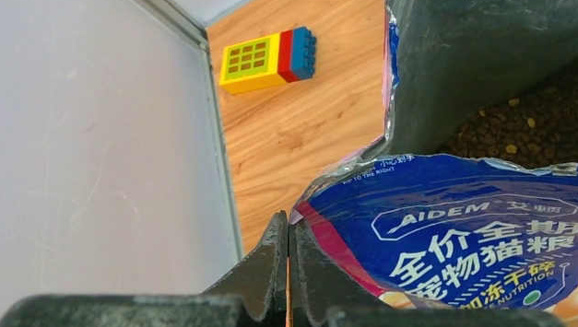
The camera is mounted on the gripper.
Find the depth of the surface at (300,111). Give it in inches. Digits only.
21.6
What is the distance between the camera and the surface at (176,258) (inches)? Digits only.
18.8
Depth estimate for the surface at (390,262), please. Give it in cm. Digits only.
17.3
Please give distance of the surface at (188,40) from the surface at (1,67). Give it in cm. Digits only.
37.0
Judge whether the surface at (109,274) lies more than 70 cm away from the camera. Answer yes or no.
No.
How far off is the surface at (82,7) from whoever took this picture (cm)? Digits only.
50.6
